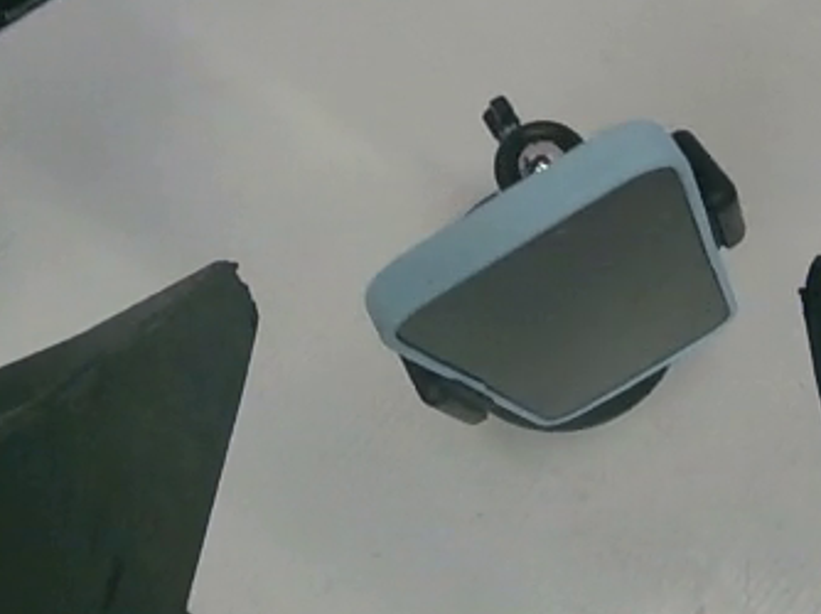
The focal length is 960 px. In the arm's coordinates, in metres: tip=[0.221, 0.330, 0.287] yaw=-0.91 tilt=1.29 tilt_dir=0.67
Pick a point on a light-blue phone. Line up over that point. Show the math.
Light-blue phone: at (559, 278)
Going straight down, the gripper lands at: (568, 466)
Gap right in the image ≈ 0.003 m
Gap up in the image ≈ 0.020 m
Image right, in the arm's axes = (cos(yaw), sin(yaw)) = (cos(-0.91), sin(-0.91)) = (0.614, -0.790)
Image up, in the arm's axes = (-sin(yaw), cos(yaw)) = (0.790, 0.614)
Move = gap right * image right + gap up * image up = 0.003 * (0.614, -0.790) + 0.020 * (0.790, 0.614) = (0.018, 0.010) m
Target = tip + move = (0.221, 0.330) + (0.018, 0.010) = (0.239, 0.340) m
Length of the move = sqrt(0.018^2 + 0.010^2) = 0.021 m
Already lined up (within 0.02 m)? 0.021 >= 0.02, so no
